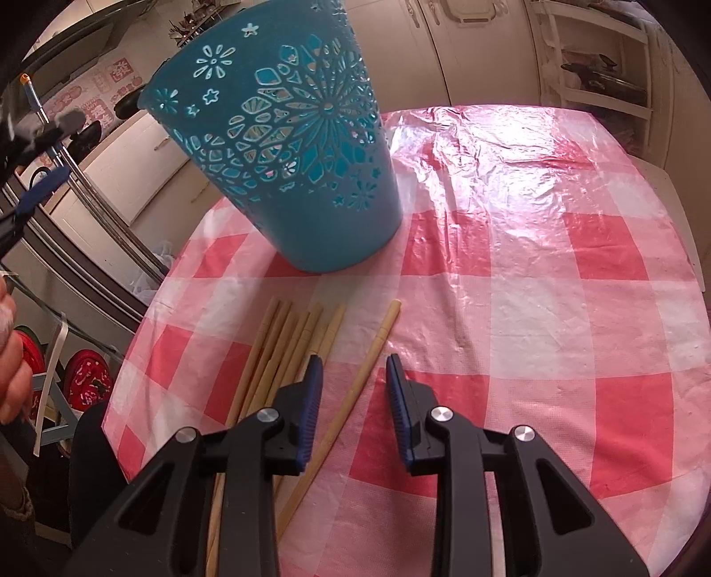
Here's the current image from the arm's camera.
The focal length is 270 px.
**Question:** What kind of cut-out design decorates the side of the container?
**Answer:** Flowers and petals

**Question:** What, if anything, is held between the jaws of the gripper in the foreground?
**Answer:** The gripper's jaws are open and hold nothing.

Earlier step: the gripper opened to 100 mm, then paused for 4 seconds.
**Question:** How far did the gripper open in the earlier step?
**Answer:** The gripper opened to 100 mm.

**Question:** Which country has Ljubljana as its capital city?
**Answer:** Ljubljana is the capital of Slovenia.

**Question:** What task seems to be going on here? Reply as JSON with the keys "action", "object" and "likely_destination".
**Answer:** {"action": "pick up and place", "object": "thin wooden sticks", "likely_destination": "teal container"}

**Question:** Work out how much farther the surface at x=427, y=100 lies from the camera than the pink-and-white checked plastic cloth located at x=489, y=222 does. [mm]
**Answer:** 676 millimeters

